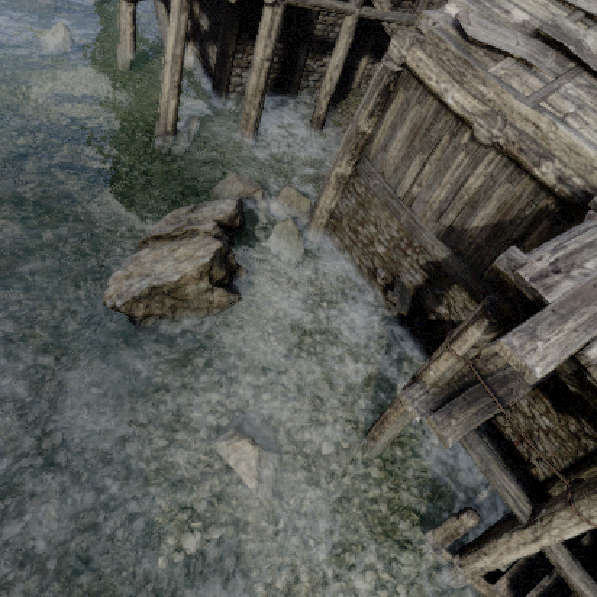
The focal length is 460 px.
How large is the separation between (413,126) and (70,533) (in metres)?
8.68

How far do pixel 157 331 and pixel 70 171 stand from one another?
541 centimetres

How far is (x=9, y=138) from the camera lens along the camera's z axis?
12.5m

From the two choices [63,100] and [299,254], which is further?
[63,100]

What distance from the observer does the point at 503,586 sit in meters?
6.60

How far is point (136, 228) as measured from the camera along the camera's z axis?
11.3 metres

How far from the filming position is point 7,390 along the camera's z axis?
848cm

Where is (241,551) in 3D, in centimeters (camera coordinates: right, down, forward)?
(-82, 384, 754)

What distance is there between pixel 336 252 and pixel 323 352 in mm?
2898

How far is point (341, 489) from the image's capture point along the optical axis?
8.30 metres

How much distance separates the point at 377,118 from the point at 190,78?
370 inches

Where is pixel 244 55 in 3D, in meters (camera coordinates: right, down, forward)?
(-1.63, -7.60, 14.20)

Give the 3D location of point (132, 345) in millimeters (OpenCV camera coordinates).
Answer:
(-3126, 862, 9415)

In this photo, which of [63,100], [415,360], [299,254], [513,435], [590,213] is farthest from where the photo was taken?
[63,100]

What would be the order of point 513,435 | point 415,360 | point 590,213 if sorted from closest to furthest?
1. point 590,213
2. point 513,435
3. point 415,360

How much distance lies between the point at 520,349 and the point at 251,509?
5521 mm

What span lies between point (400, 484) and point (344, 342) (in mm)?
3046

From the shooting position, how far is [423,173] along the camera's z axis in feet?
28.0

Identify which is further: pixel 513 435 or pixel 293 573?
pixel 513 435

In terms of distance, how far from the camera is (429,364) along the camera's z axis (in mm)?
6622

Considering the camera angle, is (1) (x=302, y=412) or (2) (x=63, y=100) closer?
(1) (x=302, y=412)

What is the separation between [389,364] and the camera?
32.5 feet

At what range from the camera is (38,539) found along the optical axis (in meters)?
7.23
